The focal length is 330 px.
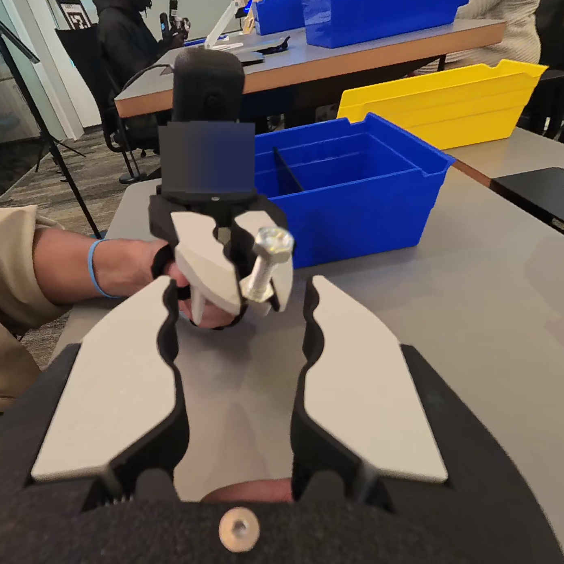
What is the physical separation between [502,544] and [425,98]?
630mm

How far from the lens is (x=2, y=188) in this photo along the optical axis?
305.8 cm

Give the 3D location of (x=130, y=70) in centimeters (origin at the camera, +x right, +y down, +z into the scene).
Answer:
(-84.6, -114.8, 178.3)

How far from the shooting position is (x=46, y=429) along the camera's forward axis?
0.060 metres

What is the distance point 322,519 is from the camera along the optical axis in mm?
49

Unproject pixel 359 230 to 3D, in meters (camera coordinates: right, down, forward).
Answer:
(0.081, -0.054, 0.381)

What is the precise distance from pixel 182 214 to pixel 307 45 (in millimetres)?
864

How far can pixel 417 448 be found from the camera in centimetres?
6.7

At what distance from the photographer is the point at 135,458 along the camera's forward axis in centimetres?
5.9

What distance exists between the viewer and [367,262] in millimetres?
404

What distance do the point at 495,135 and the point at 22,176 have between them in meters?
4.281

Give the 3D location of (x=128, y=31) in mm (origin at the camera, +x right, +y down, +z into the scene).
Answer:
(-818, -1295, 1712)

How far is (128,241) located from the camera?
34.4 cm

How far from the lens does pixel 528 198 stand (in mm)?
483

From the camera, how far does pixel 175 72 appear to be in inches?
8.09
